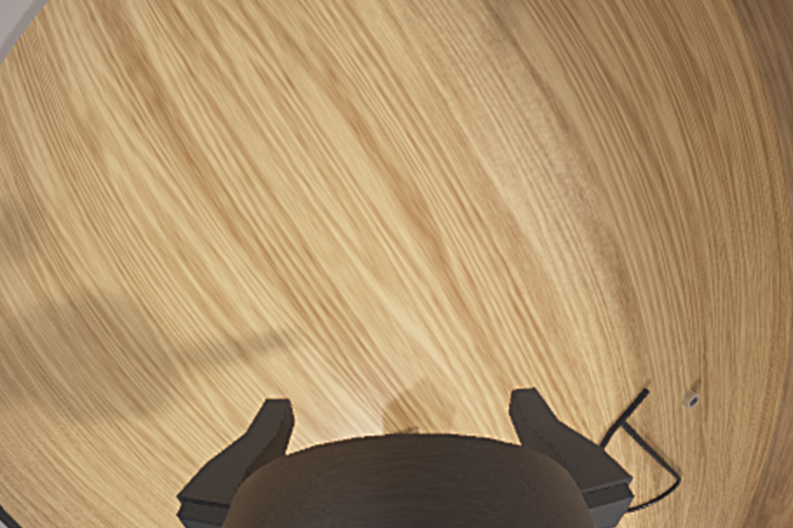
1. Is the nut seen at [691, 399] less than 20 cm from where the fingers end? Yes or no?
No
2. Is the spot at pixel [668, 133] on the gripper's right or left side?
Right
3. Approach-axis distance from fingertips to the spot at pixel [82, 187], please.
8.0 cm
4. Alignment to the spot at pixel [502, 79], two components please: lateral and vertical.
Right by 5.6 cm; up by 12.7 cm
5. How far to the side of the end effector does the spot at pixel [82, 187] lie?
Left by 19.6 cm
